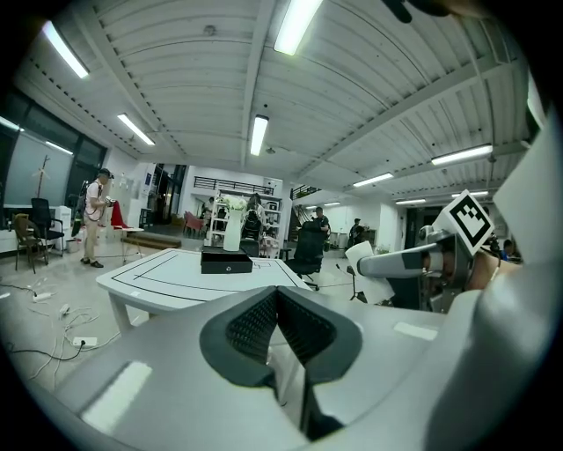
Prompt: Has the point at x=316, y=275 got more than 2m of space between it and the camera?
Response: Yep.

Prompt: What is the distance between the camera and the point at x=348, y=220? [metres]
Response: Around 5.62m.

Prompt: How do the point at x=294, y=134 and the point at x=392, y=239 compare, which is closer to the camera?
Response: The point at x=294, y=134.

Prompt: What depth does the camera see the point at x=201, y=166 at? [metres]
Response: Around 3.78m.

